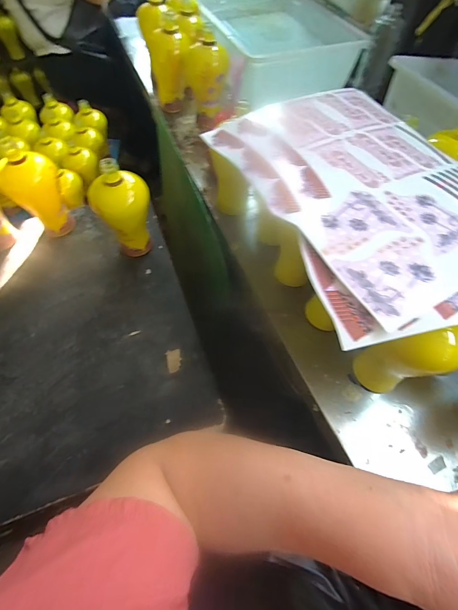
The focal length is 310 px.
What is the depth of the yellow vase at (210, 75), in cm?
77.9
